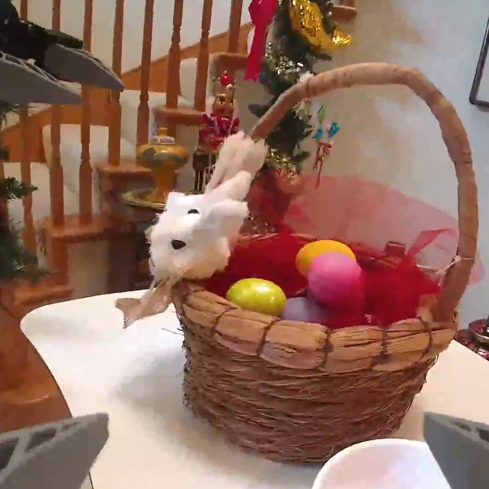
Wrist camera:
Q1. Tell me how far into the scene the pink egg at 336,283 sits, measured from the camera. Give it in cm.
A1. 33.7 centimeters.

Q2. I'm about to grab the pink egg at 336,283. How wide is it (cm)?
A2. 3.9 centimeters.

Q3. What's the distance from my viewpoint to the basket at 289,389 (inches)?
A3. 12.5 inches.

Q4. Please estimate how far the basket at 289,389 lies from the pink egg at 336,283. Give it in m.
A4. 0.083 meters.

